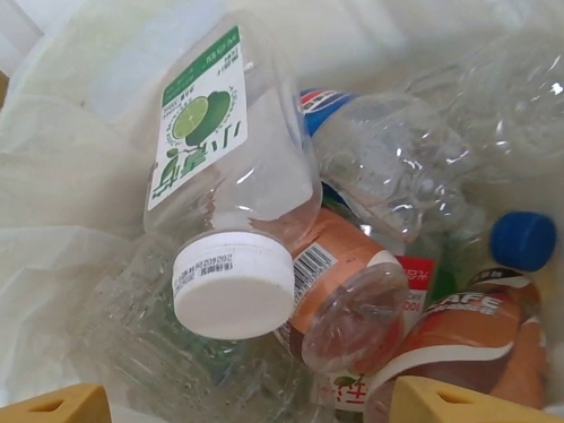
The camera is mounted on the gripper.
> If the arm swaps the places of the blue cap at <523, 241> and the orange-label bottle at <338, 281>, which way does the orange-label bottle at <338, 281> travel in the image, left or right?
Right
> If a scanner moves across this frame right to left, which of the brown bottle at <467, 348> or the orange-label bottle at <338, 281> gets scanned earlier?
The brown bottle
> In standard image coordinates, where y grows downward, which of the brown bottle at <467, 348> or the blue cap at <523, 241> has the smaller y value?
The blue cap
